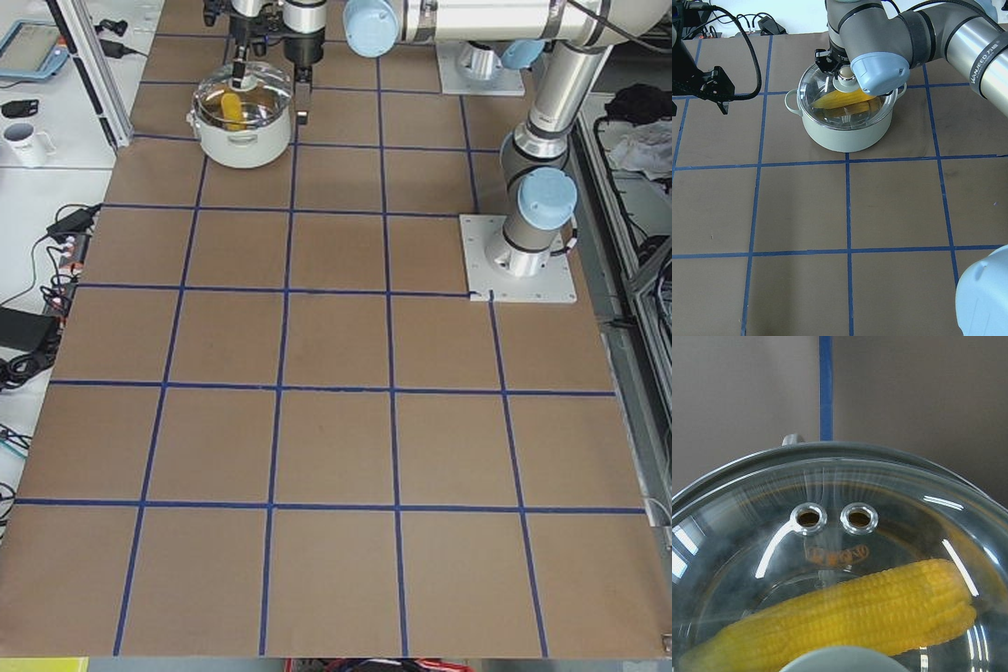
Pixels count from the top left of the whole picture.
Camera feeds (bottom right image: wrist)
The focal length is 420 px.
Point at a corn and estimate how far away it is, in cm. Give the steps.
Pixel: (844, 623)
Endpoints: (680, 666), (969, 592)
Apparent span = sqrt((969 - 680)^2 + (666 - 592)^2) = 298 px
True span ≈ 16.4 cm
Distance = focal length * true span / apparent span = 420 * 16.4 / 298 = 23.1 cm
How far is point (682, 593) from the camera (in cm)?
22.3
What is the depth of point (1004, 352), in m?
0.351
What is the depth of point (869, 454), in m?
0.207
